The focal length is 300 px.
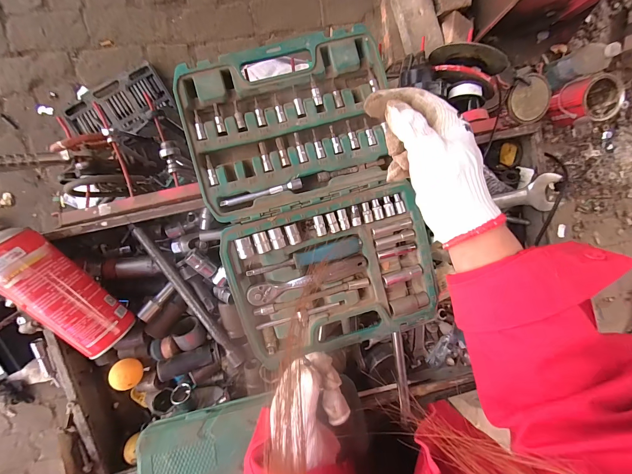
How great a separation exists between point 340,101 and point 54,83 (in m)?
1.125

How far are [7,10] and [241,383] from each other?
136.2cm

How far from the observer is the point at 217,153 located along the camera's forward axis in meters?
0.365

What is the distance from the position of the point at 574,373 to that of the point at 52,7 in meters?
1.515

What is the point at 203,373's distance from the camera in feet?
1.383

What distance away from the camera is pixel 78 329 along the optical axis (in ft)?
1.111

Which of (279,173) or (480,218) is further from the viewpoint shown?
(279,173)

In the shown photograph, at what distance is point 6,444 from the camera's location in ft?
3.600

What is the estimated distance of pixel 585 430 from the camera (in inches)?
8.43

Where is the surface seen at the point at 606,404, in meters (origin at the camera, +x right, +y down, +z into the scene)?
(0.211, 0.122, 0.216)

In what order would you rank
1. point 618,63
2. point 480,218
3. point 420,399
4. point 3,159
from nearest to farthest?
1. point 480,218
2. point 3,159
3. point 420,399
4. point 618,63

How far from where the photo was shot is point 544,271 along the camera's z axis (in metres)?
0.228

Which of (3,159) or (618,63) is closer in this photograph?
(3,159)

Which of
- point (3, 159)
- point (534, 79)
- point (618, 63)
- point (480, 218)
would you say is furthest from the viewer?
point (618, 63)

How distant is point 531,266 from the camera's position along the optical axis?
0.751 ft

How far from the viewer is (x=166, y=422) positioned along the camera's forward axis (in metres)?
0.388

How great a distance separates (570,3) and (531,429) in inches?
46.25

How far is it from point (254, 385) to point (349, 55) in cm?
45.9

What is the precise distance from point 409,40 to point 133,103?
917 millimetres

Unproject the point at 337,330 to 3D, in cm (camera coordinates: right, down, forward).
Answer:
(3.2, 14.3, 45.5)

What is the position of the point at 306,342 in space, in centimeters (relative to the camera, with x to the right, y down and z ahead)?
(-1.3, 13.7, 38.5)

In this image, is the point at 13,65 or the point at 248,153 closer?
the point at 248,153

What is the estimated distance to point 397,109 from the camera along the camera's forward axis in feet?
0.846
